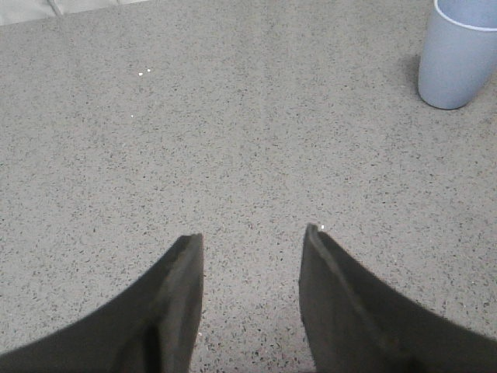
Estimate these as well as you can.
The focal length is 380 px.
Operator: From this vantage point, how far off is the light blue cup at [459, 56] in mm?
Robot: 350
